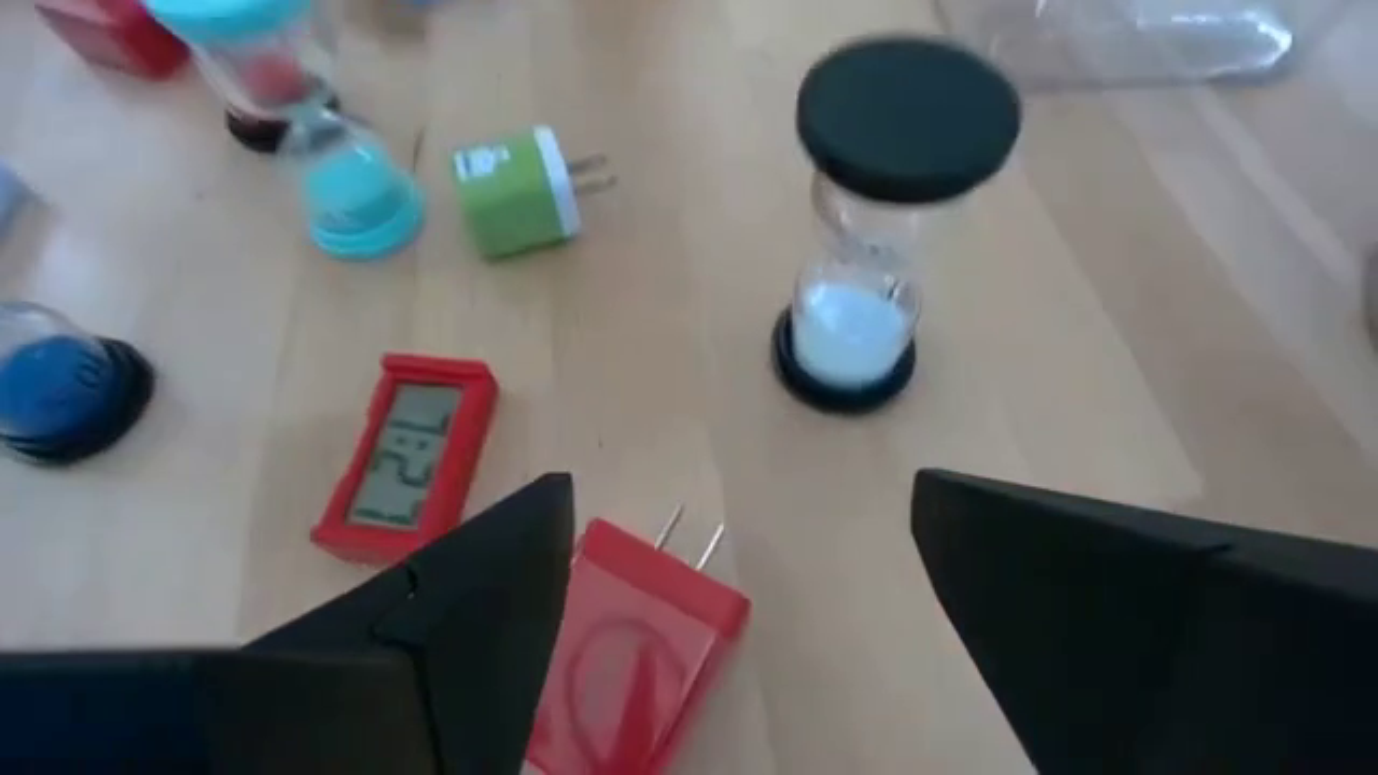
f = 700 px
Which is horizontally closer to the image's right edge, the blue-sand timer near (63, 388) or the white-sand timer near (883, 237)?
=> the white-sand timer
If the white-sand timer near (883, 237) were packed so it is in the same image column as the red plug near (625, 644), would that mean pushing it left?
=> yes
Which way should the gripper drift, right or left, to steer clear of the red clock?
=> right
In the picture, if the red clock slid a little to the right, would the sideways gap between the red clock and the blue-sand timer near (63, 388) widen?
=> yes
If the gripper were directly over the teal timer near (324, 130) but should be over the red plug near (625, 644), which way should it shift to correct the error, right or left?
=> right
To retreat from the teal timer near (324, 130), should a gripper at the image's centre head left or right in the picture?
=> right
